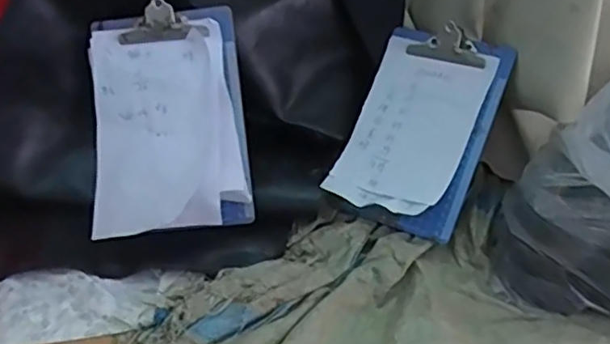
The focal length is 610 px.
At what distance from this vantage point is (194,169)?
0.614 meters

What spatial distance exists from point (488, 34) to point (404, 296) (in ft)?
0.991

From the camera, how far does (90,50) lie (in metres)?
0.645

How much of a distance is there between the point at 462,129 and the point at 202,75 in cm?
27.4

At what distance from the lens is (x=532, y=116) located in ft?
2.181

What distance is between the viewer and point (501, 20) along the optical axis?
64.6 centimetres

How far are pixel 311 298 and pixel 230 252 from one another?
0.104m

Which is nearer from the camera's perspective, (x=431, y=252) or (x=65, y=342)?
(x=65, y=342)

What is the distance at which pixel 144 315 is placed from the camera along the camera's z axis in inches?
22.72

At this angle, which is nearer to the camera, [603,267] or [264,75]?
[603,267]

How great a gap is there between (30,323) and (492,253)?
464 mm

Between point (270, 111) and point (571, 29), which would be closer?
point (571, 29)

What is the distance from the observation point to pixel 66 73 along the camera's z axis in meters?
0.667

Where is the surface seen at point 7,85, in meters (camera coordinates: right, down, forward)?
(-0.298, -0.086, 0.639)

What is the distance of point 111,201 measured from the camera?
61.9 centimetres

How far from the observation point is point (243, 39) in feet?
2.193

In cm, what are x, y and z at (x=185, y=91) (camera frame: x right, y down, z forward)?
(-12.0, -8.0, 62.8)

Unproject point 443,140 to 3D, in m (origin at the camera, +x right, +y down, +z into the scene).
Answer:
(0.148, -0.033, 0.643)

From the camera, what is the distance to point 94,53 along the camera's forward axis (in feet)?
2.114

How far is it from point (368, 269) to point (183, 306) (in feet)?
0.594

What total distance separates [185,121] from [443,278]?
310 millimetres
